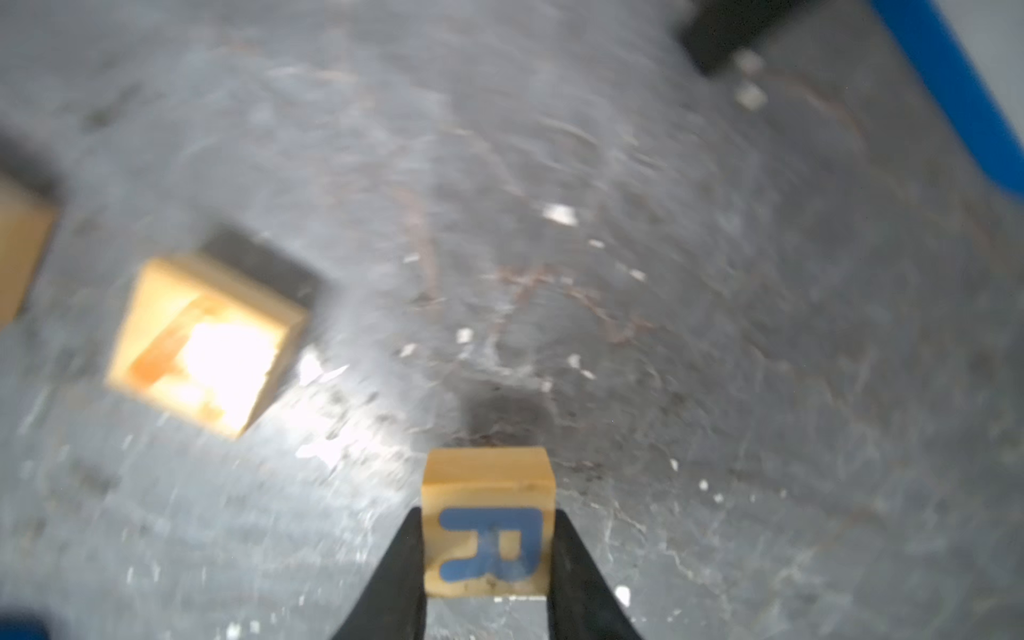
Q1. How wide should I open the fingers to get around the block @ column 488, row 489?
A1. 3.0 centimetres

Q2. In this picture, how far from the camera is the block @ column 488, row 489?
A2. 8.0 centimetres

